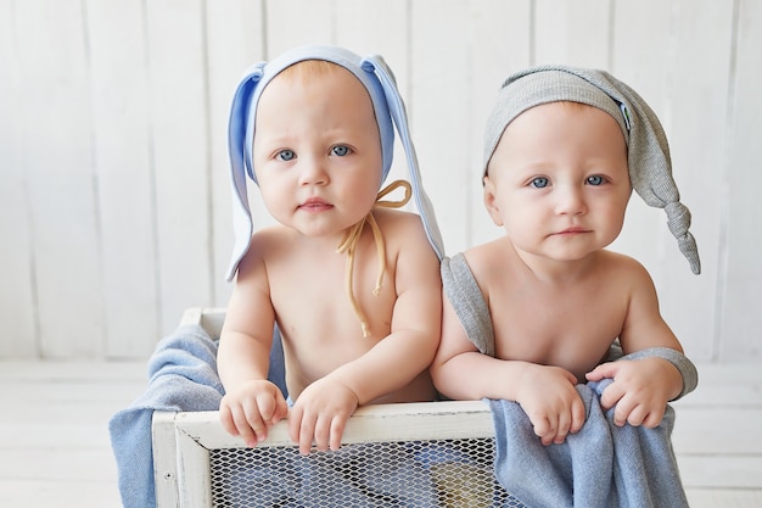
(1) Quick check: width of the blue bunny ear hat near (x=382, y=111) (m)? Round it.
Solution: 0.2 meters
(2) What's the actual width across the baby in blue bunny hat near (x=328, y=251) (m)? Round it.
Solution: 0.2 meters
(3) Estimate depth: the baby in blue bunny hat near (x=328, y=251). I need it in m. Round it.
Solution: 1.4 meters
